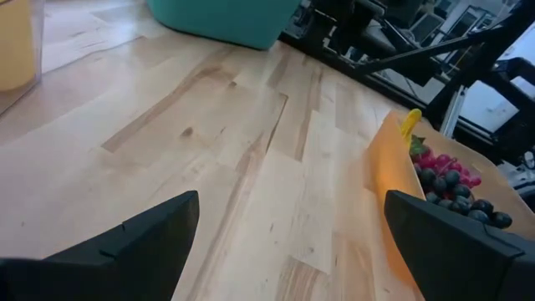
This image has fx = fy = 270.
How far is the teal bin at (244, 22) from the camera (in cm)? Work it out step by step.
Physical size ≈ 22.0 cm
Edge pixels: (164, 24), (286, 24)
Size in pixels = 286 − 164 = 122 px
Depth = focal length × physical size / size in pixels = 270 × 22.0 / 122 = 48.7 cm
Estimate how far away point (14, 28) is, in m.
0.20
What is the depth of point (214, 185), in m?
0.24
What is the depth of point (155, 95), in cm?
30.2
